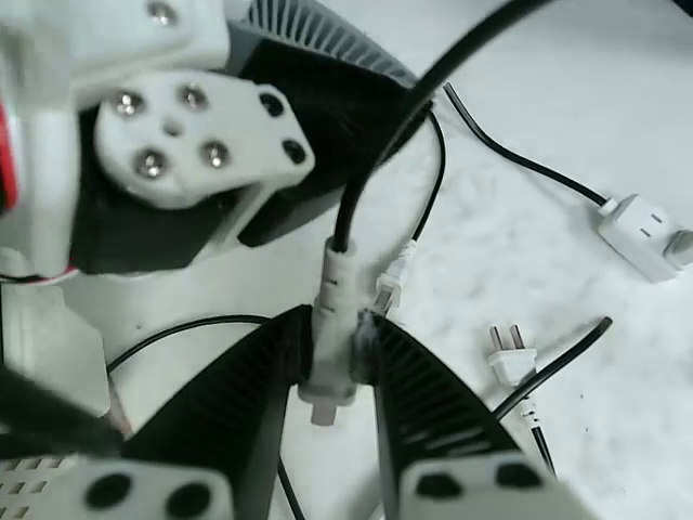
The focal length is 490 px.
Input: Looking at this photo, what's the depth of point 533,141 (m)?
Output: It's roughly 0.321 metres from the lens.
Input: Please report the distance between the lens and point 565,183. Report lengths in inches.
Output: Point 565,183 sits about 11.9 inches away.
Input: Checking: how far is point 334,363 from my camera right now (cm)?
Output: About 12.8 centimetres from the camera.
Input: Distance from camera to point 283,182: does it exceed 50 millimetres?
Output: yes
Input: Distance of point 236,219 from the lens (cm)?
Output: Roughly 9.8 centimetres.
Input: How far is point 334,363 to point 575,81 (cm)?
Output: roughly 31.3 centimetres
